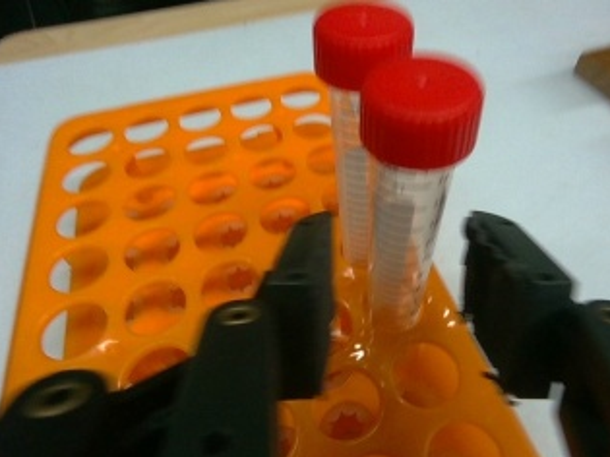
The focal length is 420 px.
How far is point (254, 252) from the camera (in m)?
0.139
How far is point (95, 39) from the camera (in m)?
0.356
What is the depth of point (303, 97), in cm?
22.1
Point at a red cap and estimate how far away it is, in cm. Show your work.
Pixel: (363, 31)
Edge pixels: (314, 47), (411, 47)
Size in the image = 411 - 314 = 97 px
Actual size ≈ 2.0 cm
Depth = focal length * actual size / size in the image = 420 * 2.0 / 97 = 8.7 cm
